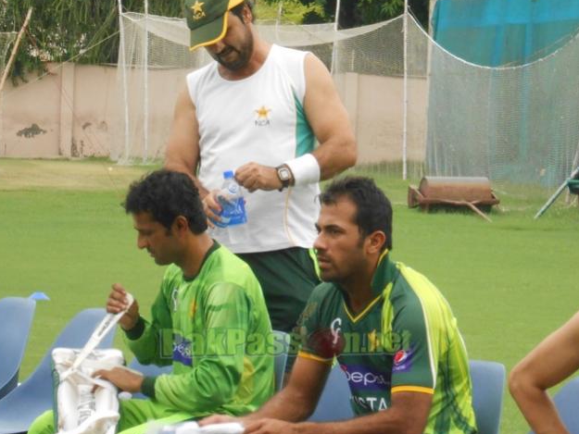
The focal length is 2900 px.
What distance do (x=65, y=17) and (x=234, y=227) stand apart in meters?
56.4

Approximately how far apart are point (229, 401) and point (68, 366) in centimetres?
59

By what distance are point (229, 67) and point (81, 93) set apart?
5454cm

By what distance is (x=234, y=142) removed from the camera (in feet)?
37.3

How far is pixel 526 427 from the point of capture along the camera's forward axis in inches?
560

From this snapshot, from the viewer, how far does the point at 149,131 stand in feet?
171

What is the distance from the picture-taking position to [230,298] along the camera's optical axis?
978 cm

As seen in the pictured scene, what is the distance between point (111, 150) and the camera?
195 feet

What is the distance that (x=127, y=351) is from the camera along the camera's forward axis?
15.2 meters

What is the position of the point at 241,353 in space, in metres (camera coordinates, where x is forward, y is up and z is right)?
(9.70, -0.46, -0.16)

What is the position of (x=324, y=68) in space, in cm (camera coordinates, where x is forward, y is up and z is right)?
(1172, 60, 14)

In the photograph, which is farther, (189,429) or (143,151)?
(143,151)

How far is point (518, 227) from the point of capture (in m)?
36.1

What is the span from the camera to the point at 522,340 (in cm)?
1944

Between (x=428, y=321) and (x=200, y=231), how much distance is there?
1.36 metres

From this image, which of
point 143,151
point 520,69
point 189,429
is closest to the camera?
point 189,429

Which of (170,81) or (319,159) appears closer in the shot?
(319,159)

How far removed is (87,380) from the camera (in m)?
9.63

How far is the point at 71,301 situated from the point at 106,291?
120cm

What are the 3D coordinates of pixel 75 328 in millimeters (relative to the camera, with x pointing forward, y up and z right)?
(12040, -461, -888)

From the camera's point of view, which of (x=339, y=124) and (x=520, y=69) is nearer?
(x=339, y=124)

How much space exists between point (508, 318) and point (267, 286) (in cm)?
1019

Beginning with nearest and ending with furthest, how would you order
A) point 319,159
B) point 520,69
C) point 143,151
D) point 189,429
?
point 189,429
point 319,159
point 520,69
point 143,151
